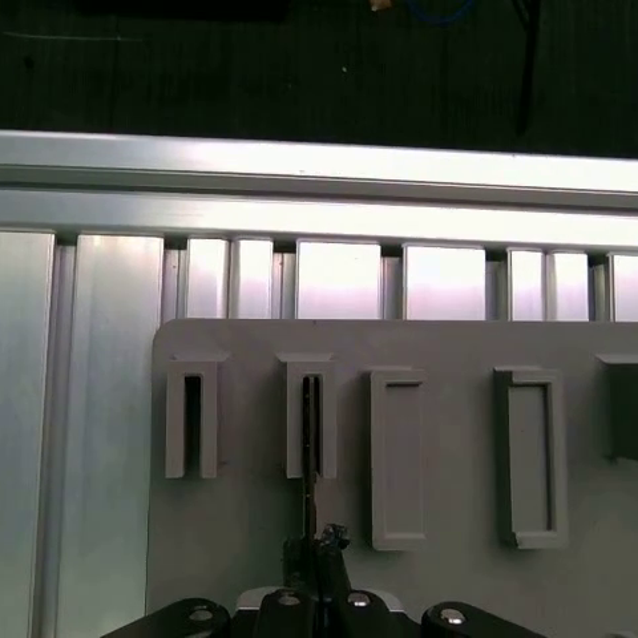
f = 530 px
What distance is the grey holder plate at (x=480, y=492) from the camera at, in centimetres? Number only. 18.2
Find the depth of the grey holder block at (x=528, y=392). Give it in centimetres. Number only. 17.6
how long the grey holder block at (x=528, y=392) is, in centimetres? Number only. 5.9
